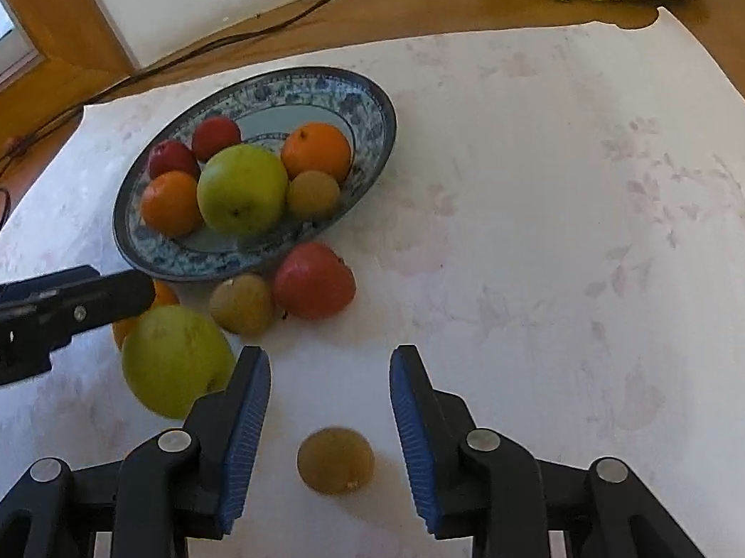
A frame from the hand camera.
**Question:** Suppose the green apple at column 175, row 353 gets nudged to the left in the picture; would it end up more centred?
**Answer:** No.

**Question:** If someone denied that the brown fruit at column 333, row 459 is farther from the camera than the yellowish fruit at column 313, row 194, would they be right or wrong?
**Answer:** Right.

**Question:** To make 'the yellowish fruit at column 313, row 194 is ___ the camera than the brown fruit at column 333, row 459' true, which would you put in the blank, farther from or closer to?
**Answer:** Farther from.

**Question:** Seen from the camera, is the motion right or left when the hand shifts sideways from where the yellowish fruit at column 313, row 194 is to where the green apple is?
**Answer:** Left.

